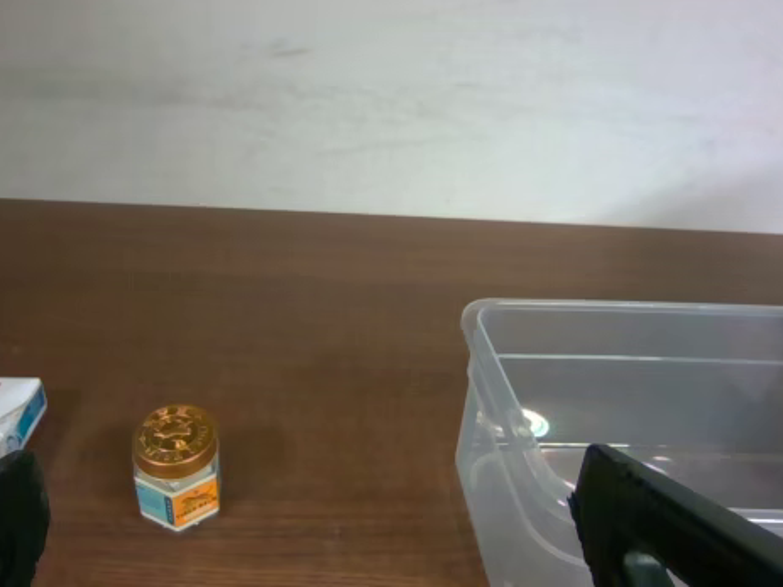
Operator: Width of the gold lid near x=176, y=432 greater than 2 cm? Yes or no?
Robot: Yes
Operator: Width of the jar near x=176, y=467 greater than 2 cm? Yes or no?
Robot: Yes
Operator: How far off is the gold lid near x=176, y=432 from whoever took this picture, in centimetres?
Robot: Approx. 26.2 cm
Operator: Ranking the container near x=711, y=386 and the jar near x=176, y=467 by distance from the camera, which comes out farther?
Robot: The container
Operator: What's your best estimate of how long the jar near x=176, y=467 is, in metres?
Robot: Approx. 0.060 m
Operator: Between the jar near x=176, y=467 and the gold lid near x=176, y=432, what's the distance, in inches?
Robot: Approx. 0.7 in
